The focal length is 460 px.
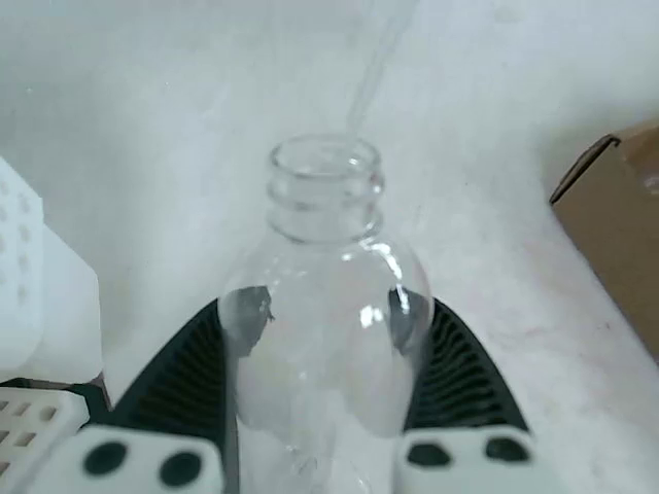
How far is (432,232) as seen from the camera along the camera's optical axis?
0.723 ft

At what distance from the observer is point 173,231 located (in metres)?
0.21

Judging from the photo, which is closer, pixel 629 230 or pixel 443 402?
pixel 443 402

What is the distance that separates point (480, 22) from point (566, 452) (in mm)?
245

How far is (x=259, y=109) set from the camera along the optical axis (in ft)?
0.81

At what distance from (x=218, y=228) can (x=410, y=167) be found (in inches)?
3.93

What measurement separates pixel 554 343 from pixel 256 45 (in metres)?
0.22

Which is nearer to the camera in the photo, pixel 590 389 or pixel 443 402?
pixel 443 402

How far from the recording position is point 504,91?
0.869 ft

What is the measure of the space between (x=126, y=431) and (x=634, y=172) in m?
0.19

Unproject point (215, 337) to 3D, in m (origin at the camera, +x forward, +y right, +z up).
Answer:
(0.117, -0.031, -0.023)

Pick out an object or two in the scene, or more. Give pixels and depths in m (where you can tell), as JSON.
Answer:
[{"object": "thin dip tube", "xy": [376, 56], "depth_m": 0.270}, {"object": "clear bottle", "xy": [324, 308]}, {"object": "box", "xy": [617, 221], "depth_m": 0.193}]

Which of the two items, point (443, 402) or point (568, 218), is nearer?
point (443, 402)

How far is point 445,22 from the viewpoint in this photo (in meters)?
0.29

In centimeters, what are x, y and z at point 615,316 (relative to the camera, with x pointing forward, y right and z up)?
(20.8, 12.4, -3.1)

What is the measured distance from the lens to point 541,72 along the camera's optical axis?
0.27 metres

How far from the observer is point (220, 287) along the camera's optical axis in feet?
0.66

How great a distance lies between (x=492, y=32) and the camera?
28.6 cm
